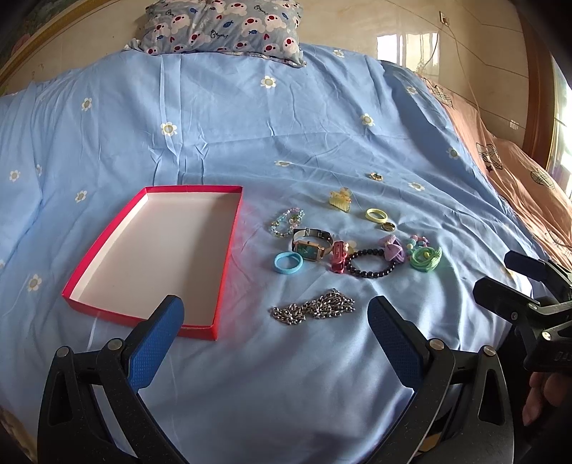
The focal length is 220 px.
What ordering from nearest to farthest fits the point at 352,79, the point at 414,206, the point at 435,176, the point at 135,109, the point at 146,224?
the point at 146,224 → the point at 414,206 → the point at 135,109 → the point at 435,176 → the point at 352,79

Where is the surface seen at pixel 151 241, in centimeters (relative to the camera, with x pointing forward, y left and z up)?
(30.0, 19.2, -1.0)

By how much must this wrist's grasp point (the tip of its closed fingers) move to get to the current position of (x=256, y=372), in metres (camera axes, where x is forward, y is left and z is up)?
(0.030, 0.016, -0.083)

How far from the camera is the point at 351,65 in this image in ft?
1.895

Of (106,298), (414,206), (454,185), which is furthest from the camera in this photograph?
(454,185)

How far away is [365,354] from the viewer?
16.2cm

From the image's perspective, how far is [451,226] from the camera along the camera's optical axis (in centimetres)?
32.2

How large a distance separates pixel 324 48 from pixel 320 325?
0.858 meters

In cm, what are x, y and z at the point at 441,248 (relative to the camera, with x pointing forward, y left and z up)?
(26.3, -25.1, -2.1)

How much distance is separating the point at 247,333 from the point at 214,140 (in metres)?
0.510

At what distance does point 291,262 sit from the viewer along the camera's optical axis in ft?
0.896

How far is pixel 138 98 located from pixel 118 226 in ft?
1.315

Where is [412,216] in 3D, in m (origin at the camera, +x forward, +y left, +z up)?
(0.342, -0.246, 0.033)

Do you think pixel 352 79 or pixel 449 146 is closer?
pixel 449 146

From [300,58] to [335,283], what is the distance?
684 millimetres

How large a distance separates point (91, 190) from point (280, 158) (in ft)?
1.791

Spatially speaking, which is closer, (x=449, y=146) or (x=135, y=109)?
(x=135, y=109)

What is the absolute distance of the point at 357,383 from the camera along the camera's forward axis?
0.465 feet

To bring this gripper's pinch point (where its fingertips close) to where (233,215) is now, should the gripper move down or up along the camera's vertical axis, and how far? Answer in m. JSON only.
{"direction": "up", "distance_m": 0.067}

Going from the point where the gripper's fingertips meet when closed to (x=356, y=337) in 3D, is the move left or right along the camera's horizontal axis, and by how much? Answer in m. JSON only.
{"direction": "right", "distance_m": 0.075}

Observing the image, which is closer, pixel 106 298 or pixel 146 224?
pixel 106 298

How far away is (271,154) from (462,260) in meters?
0.493

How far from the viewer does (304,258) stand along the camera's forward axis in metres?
0.279

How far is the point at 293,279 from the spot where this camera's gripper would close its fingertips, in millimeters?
120

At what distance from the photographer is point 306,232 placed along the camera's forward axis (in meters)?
0.318

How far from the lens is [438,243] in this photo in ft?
0.899

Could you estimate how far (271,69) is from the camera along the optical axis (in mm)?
537
